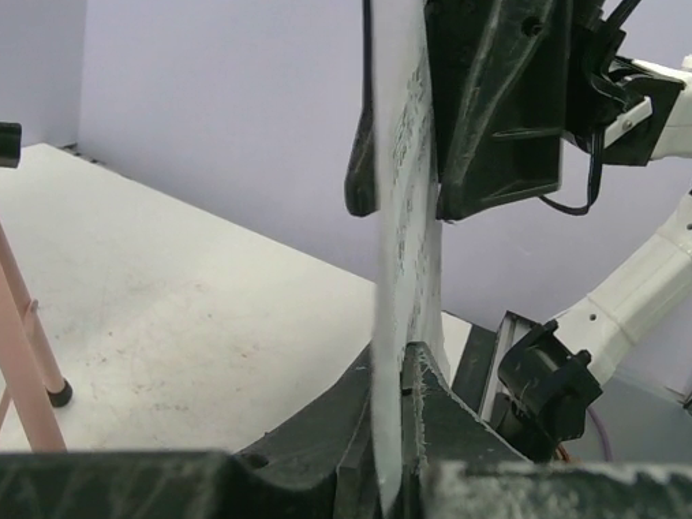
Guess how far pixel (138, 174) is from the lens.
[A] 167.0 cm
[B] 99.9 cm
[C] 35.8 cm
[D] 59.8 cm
B
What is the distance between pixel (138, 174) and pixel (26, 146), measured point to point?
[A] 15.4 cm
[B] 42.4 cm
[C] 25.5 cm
A
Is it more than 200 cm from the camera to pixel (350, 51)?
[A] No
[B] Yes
A
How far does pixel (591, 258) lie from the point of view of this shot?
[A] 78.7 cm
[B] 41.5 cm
A
